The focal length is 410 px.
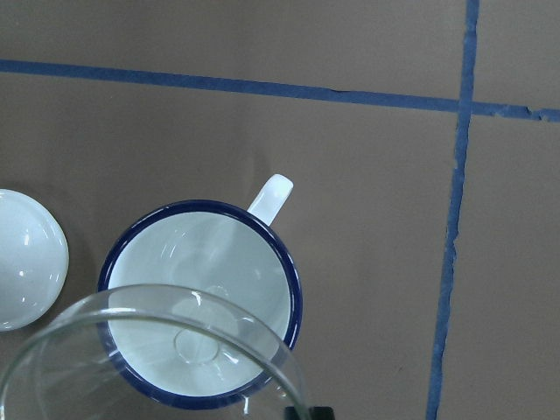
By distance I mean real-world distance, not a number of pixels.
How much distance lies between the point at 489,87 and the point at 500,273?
0.140m

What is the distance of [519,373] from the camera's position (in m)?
0.306

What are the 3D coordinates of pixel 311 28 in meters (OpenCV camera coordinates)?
(0.024, -0.140, 0.310)

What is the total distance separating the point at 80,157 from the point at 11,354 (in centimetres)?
16.6

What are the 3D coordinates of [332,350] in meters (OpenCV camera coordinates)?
(0.040, 0.106, 0.311)

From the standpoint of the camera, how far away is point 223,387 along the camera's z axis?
217mm

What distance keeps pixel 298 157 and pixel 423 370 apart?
18.9 cm

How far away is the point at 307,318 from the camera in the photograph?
31.2 centimetres

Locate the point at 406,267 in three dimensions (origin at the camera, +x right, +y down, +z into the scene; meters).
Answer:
(0.096, 0.042, 0.309)

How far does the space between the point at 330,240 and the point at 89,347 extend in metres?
0.176

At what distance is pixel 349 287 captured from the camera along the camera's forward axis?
0.311 m

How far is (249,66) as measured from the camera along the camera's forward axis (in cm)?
31.2

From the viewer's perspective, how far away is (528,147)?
305mm

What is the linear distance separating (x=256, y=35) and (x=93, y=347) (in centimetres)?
24.3

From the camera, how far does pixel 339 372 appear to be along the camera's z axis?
31.1cm

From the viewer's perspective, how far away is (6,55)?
31.9 centimetres

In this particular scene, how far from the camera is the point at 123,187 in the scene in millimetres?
316

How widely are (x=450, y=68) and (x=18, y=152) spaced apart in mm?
340
